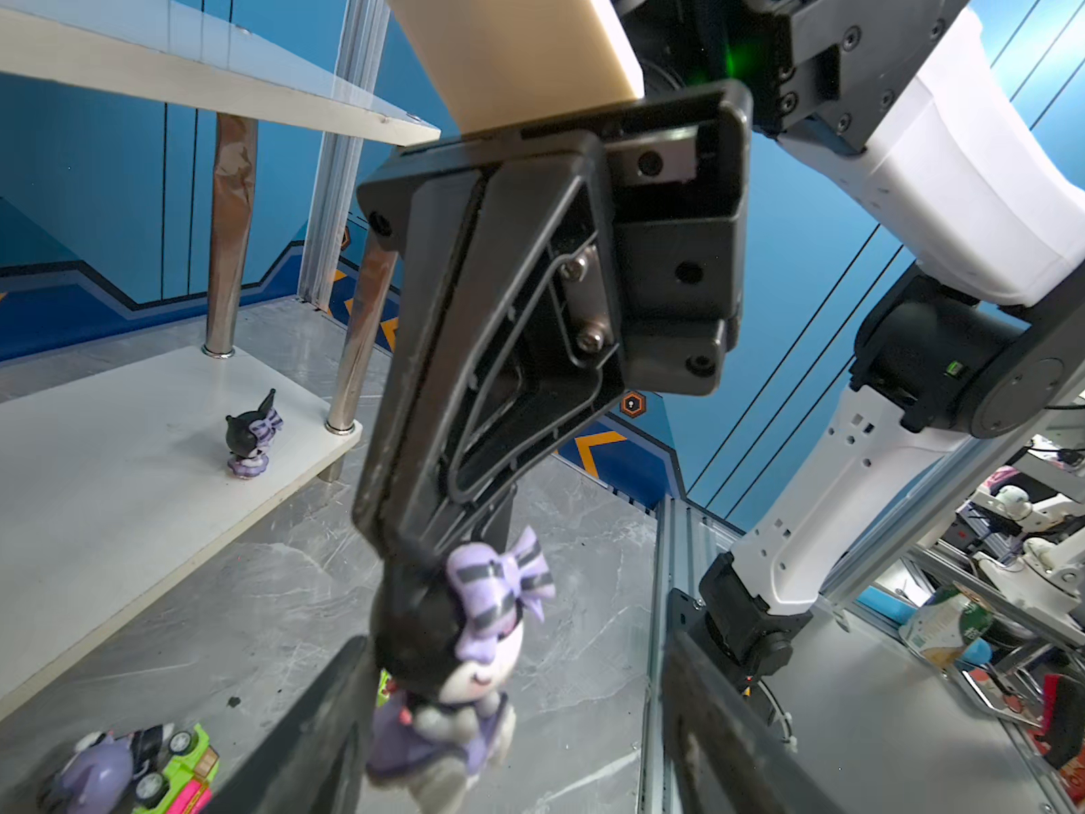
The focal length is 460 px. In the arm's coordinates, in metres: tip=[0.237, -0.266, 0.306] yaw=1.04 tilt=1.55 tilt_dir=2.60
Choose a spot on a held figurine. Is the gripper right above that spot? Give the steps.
Held figurine: pixel (461, 677)
Spot straight below the gripper: (515, 662)
Offset right in the image ≈ -0.010 m
Offset up in the image ≈ -0.004 m
Image right, in the arm's axes = (cos(yaw), sin(yaw)) = (cos(1.04), sin(1.04)) = (0.506, 0.862)
Image up, in the arm's axes = (-sin(yaw), cos(yaw)) = (-0.862, 0.506)
Move = offset right × image right + offset up × image up = -0.010 × (0.506, 0.862) + (-0.004) × (-0.862, 0.506) = (-0.002, -0.011) m
Target = tip + move = (0.237, -0.266) + (-0.002, -0.011) = (0.235, -0.277) m
Distance to move = √((-0.002)² + (-0.011)²) = 0.011 m
Lined up (within 0.02 m)? 0.011 < 0.02, so yes
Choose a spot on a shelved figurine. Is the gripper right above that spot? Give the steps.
Shelved figurine: pixel (251, 436)
Spot straight below the gripper: (515, 662)
Offset right in the image ≈ -0.151 m
Offset up in the image ≈ 0.248 m
Image right, in the arm's axes = (cos(yaw), sin(yaw)) = (cos(1.04), sin(1.04)) = (0.506, 0.862)
Image up, in the arm's axes = (-sin(yaw), cos(yaw)) = (-0.862, 0.506)
Move = offset right × image right + offset up × image up = -0.151 × (0.506, 0.862) + 0.248 × (-0.862, 0.506) = (-0.290, -0.005) m
Target = tip + move = (0.237, -0.266) + (-0.290, -0.005) = (-0.053, -0.271) m
Distance to move = √((-0.290)² + (-0.005)²) = 0.290 m
Lined up (within 0.02 m)? 0.290 ≥ 0.02, so no
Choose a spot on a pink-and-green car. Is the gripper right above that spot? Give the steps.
Pink-and-green car: pixel (180, 768)
Spot straight below the gripper: (515, 662)
Offset right in the image ≈ -0.099 m
Offset up in the image ≈ 0.081 m (measured in the arm's xy plane; from this camera angle, the point appears below the landing spot)
Image right, in the arm's axes = (cos(yaw), sin(yaw)) = (cos(1.04), sin(1.04)) = (0.506, 0.862)
Image up, in the arm's axes = (-sin(yaw), cos(yaw)) = (-0.862, 0.506)
Move = offset right × image right + offset up × image up = -0.099 × (0.506, 0.862) + 0.081 × (-0.862, 0.506) = (-0.120, -0.044) m
Target = tip + move = (0.237, -0.266) + (-0.120, -0.044) = (0.117, -0.310) m
Distance to move = √((-0.120)² + (-0.044)²) = 0.128 m
Lined up (within 0.02 m)? 0.128 ≥ 0.02, so no
